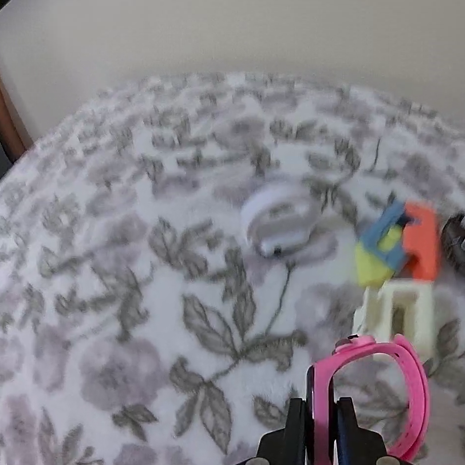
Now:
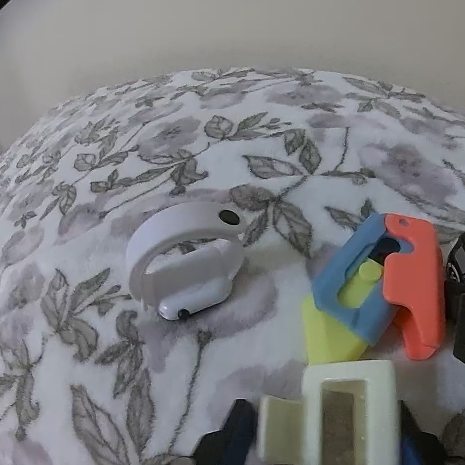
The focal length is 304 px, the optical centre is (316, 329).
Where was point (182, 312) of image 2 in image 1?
[276, 250]
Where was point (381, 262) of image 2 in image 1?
[401, 229]
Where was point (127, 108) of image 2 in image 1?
[191, 100]
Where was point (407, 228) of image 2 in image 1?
[418, 211]
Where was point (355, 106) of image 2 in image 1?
[383, 121]
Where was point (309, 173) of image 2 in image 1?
[353, 170]
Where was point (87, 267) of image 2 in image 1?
[191, 218]
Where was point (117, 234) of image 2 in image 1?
[218, 197]
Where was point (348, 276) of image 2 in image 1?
[382, 235]
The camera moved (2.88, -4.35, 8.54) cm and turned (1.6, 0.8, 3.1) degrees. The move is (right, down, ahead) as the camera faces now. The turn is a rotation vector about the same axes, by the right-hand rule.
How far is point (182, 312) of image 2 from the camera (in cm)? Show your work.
In image 1: (276, 250)
Lens distortion: too large to triangulate
Depth ≈ 13.4 cm
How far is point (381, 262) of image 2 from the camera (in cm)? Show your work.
In image 1: (401, 229)
Lens distortion: too large to triangulate
Depth ≈ 13.9 cm
